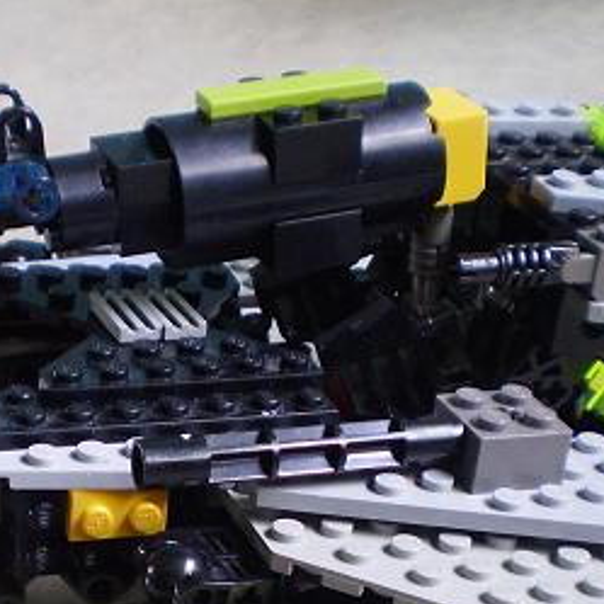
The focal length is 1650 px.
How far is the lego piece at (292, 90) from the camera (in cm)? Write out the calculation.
Edges: (196, 105), (386, 80)
Real size ~ 3.4 cm
Size in the image = sqrt((386 - 196)**2 + (105 - 80)**2) = 192 px
Depth = focal length * real size / size in the image = 1650 * 3.4 / 192 = 29.2 cm
